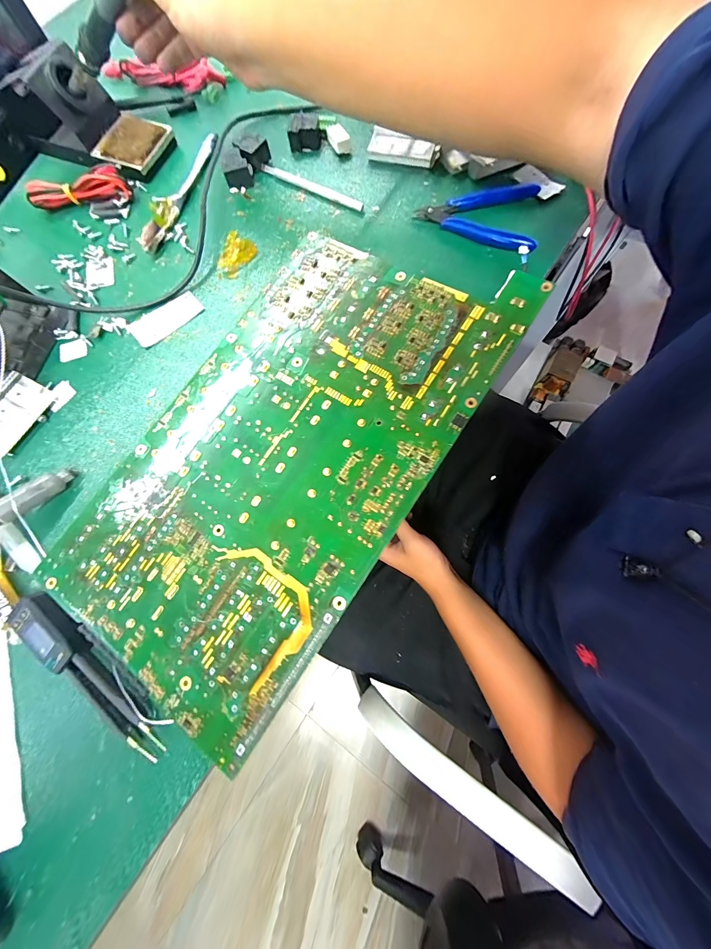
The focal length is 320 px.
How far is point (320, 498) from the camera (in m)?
0.221
